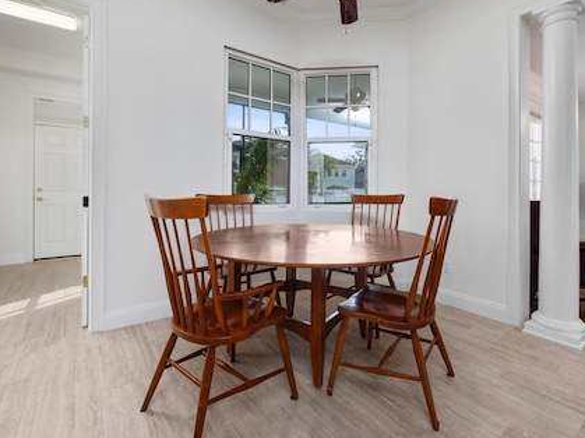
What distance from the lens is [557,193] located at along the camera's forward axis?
210cm

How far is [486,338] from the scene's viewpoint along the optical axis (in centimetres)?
225

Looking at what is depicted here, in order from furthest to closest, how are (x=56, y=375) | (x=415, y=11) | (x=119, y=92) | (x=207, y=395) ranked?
(x=415, y=11) > (x=119, y=92) > (x=56, y=375) > (x=207, y=395)

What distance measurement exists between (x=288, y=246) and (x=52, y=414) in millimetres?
1287

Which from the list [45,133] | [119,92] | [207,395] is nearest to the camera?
[207,395]

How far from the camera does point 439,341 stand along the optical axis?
174 cm

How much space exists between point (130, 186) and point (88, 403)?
145 cm

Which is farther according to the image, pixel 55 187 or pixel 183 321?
pixel 55 187

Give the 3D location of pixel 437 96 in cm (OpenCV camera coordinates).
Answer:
(137, -115, 285)

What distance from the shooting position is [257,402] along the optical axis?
169 centimetres

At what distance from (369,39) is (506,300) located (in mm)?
2758

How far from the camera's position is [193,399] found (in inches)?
68.5

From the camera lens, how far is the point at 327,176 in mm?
3603

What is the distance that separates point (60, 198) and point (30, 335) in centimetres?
312

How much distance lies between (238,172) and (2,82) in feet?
12.0

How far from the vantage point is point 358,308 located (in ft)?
5.42

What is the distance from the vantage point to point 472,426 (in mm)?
1448

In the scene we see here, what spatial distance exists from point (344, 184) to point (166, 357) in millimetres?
2477

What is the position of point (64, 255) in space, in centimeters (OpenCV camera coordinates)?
(-323, 49, 515)

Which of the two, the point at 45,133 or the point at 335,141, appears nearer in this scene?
the point at 335,141

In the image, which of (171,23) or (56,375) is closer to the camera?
(56,375)

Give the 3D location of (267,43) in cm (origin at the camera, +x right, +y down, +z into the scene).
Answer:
(-23, -179, 322)

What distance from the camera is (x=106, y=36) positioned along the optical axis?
2417 millimetres
